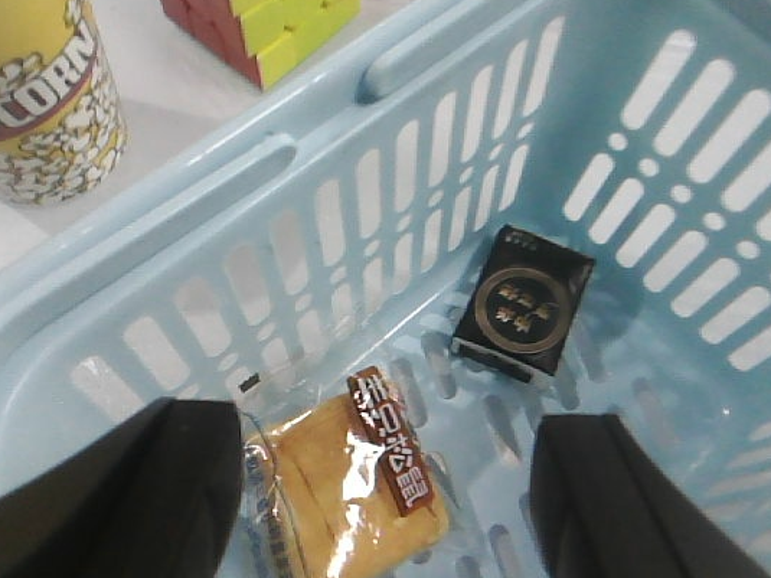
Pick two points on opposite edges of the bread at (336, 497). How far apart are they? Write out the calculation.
Physical size ≈ 7.0 cm
Opposite edges: (296, 422), (378, 574)
Size in pixels = sqrt((378 - 296)^2 + (574 - 422)^2) = 173 px
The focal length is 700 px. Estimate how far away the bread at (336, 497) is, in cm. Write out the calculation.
Depth = focal length * physical size / size in pixels = 700 * 7.0 / 173 = 28.3 cm
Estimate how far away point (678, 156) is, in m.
0.31
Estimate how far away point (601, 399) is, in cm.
37.2
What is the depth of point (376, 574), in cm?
29.0
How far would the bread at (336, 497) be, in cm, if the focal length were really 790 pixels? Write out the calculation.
Depth = focal length * physical size / size in pixels = 790 * 7.0 / 173 = 32.0 cm
